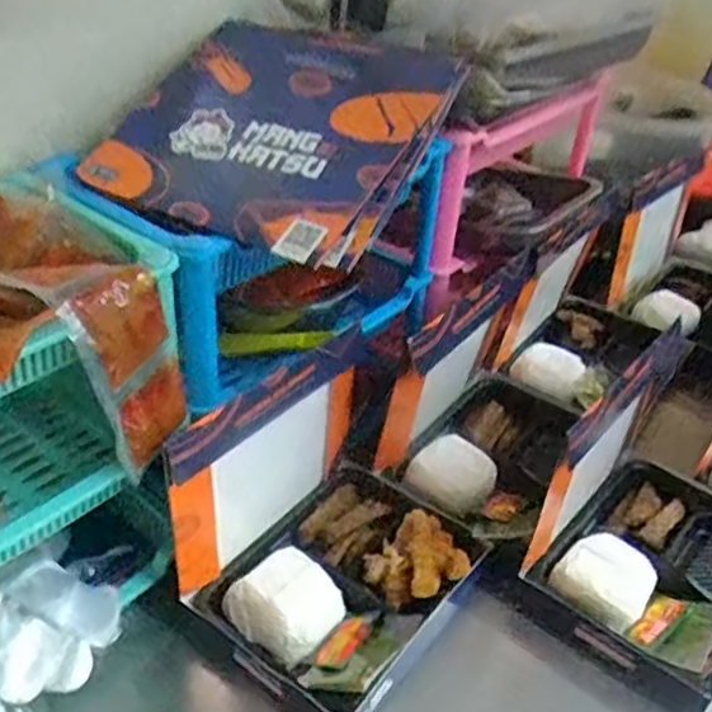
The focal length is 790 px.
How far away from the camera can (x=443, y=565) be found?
2.209ft

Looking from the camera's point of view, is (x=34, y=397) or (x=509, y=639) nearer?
(x=34, y=397)

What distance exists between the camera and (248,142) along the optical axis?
581mm

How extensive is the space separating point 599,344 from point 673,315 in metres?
0.111

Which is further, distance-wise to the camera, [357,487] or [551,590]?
[357,487]

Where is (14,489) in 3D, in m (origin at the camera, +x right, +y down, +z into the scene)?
(-0.257, 0.100, 0.594)

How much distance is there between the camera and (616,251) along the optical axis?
3.351ft

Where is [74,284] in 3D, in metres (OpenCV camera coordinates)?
(-0.167, -0.042, 0.468)

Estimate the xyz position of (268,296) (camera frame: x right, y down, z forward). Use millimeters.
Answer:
(-79, -54, 716)

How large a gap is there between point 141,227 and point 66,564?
0.280 m

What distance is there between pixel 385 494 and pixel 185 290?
325 mm

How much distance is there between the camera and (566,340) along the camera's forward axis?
3.224 feet

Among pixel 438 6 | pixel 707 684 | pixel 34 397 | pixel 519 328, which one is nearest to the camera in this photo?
pixel 34 397

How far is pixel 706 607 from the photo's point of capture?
68.3 centimetres

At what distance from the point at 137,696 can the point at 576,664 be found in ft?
1.262

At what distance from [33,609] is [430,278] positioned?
0.445 metres

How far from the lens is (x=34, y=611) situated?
1.938ft

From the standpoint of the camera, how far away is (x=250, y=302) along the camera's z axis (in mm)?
708

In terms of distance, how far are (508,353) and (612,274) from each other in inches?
8.14

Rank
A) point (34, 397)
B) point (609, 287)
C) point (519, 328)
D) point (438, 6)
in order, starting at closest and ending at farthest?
1. point (34, 397)
2. point (438, 6)
3. point (519, 328)
4. point (609, 287)

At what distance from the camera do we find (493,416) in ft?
2.891

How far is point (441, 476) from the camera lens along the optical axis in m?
0.766

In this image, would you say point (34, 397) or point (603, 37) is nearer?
point (34, 397)
